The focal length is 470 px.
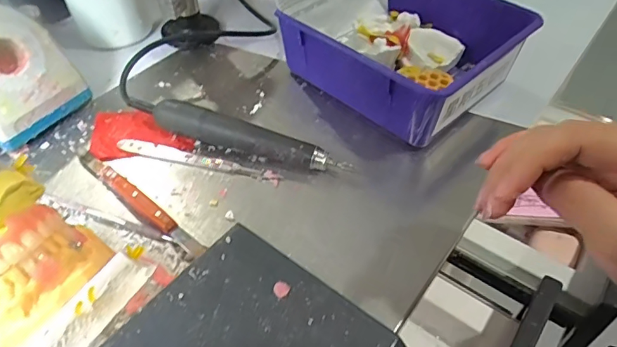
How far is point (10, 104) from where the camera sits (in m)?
0.360

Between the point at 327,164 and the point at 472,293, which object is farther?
the point at 472,293

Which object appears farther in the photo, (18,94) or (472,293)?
(472,293)

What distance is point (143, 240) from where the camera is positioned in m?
0.315

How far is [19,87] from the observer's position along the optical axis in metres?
0.366

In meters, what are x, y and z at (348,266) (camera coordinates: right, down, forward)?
(0.026, 0.061, 0.309)

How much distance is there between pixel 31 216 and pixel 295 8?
0.961ft

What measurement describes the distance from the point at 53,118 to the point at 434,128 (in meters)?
0.312

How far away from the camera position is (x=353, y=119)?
39.8cm

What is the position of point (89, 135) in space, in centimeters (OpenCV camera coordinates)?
(-18.2, -3.1, 38.8)

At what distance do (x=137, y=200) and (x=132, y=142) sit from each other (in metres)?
0.068

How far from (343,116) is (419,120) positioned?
0.078 metres

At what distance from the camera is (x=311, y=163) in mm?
350

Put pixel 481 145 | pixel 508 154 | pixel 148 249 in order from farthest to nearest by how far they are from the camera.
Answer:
pixel 481 145, pixel 148 249, pixel 508 154

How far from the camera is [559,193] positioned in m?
0.210

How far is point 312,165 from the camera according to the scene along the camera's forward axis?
0.351 meters

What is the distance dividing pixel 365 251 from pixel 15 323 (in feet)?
0.665

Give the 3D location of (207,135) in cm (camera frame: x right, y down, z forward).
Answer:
(-8.0, -3.0, 37.1)

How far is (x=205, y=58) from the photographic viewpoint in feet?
1.518

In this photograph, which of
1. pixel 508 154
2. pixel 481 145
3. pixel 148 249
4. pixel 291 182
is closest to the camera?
pixel 508 154

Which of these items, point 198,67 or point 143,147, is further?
point 198,67

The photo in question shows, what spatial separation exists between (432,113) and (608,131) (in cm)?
14.2

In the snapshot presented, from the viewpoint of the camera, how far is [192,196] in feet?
1.130
